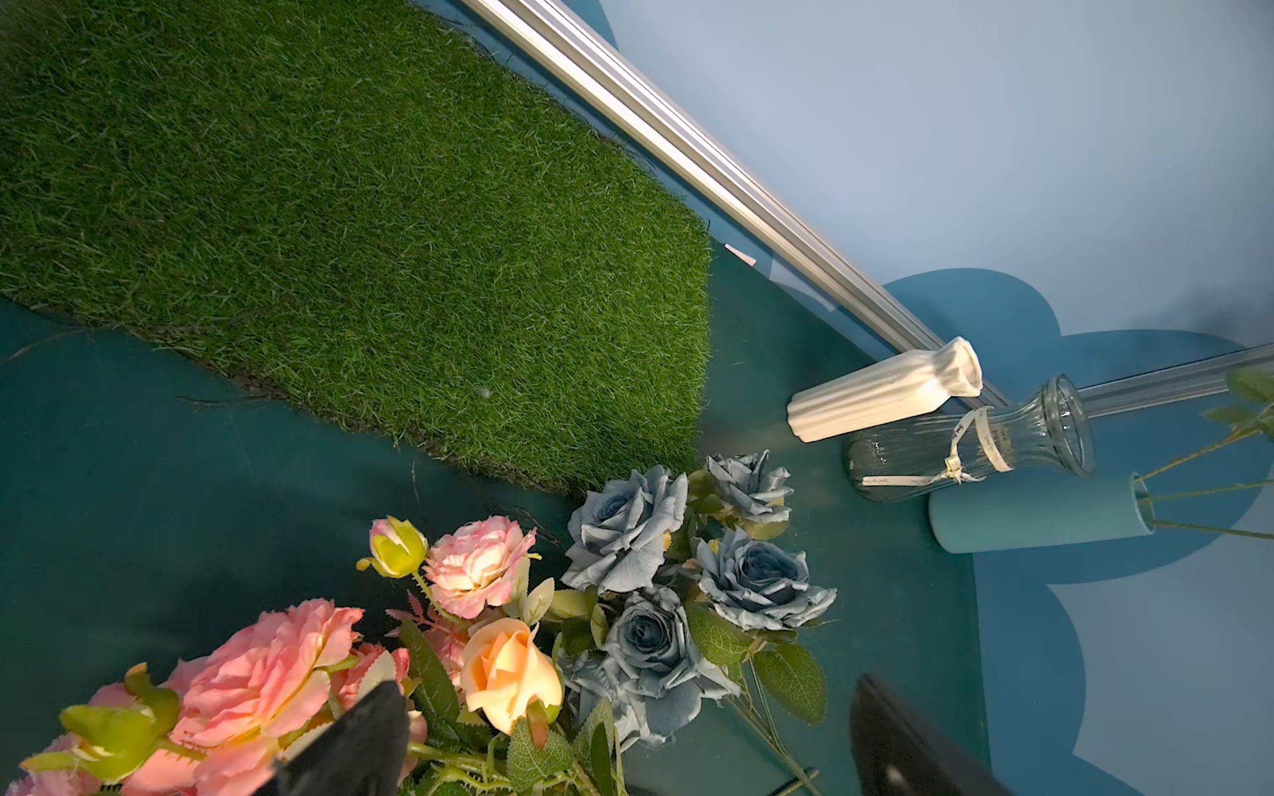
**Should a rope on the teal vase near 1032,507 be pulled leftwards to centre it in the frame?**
Yes.

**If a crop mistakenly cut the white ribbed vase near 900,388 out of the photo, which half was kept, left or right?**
Left.

